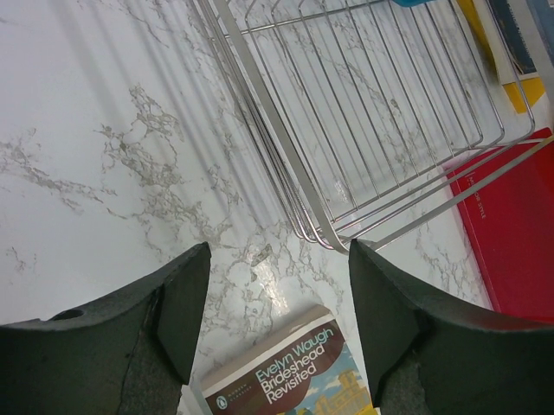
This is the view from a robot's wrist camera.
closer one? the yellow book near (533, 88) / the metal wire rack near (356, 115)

metal wire rack

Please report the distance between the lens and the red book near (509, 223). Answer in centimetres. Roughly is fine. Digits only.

43

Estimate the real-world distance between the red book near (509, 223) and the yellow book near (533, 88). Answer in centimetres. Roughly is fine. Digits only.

21

